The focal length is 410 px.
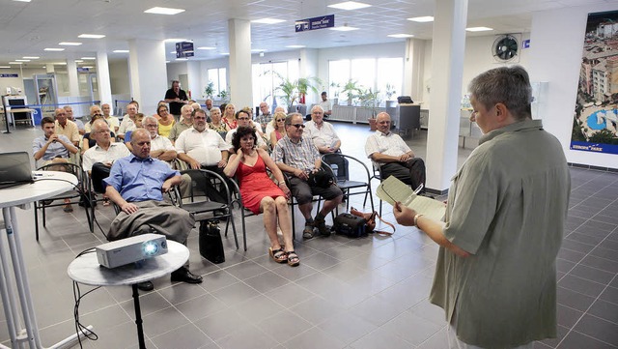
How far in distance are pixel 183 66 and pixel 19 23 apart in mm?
16986

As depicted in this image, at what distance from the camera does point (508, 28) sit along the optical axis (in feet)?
36.7

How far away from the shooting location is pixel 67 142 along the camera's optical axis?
19.2ft

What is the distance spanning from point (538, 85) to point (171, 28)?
334 inches

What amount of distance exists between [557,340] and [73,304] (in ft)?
10.7

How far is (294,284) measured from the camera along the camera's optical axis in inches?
129

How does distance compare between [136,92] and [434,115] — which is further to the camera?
[136,92]

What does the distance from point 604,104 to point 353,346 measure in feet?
24.1

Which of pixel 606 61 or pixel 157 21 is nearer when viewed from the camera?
pixel 606 61

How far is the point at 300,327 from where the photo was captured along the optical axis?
8.80 ft

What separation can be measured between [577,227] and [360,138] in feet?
25.3

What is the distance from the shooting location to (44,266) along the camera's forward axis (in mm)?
3646

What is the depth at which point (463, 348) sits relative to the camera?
150 centimetres

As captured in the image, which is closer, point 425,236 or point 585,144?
point 425,236

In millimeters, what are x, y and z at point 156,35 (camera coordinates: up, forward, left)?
(3929, 11688, 4297)

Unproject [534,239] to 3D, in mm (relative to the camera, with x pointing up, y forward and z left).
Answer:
(-210, 1345, -733)

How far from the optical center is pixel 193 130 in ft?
17.0

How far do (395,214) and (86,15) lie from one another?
9146 mm

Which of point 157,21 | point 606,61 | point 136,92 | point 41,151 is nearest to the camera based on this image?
point 41,151

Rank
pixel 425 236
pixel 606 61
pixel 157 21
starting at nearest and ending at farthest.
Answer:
pixel 425 236
pixel 606 61
pixel 157 21

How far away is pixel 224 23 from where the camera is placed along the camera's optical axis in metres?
9.65

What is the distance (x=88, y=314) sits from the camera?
9.29ft

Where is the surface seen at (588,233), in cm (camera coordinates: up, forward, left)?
(-63, 440, -297)
